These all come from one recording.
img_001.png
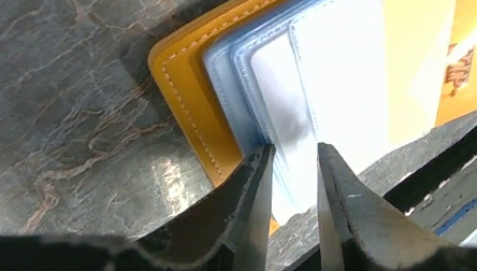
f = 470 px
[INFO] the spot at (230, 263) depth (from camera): 6.6 cm
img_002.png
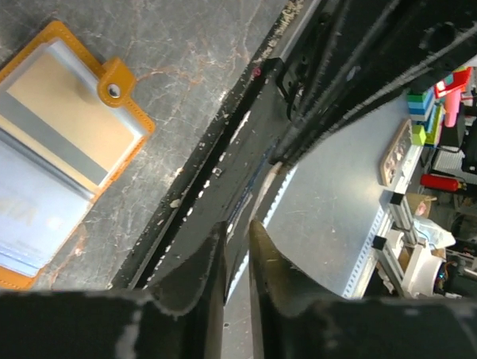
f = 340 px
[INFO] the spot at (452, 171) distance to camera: 376.3 cm
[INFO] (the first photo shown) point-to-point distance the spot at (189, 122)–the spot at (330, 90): 4.2 cm
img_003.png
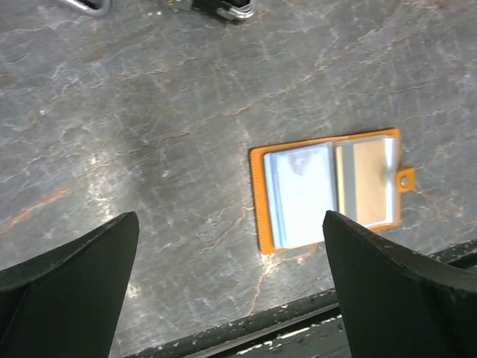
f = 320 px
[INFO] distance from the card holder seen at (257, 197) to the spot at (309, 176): 5.3 cm
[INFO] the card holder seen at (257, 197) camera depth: 30.3 cm
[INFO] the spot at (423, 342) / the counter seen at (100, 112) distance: 25.9 cm
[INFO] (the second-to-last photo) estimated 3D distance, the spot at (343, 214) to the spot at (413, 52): 52.0 cm
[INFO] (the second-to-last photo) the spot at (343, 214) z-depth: 61.1 cm
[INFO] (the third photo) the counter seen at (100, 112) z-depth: 26.0 cm
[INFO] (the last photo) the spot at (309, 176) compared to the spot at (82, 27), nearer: the spot at (82, 27)
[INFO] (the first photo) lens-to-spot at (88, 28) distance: 10.1 cm
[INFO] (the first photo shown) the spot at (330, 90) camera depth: 13.6 cm
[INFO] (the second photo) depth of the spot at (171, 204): 33.0 cm
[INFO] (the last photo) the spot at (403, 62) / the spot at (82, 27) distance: 29.7 cm
